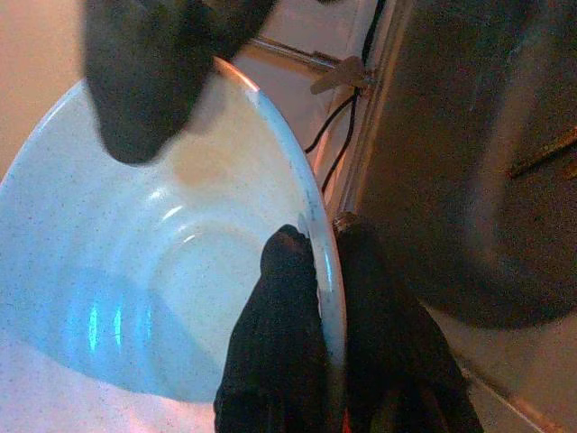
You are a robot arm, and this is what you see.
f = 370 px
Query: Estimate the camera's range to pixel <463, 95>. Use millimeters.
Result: 427 mm
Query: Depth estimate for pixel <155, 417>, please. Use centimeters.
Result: 14.1 cm
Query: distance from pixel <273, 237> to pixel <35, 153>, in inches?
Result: 4.9 in
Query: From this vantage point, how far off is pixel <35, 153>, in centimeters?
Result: 14.7 cm
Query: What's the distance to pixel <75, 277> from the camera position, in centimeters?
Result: 16.4 cm
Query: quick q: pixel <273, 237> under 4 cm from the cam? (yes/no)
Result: no
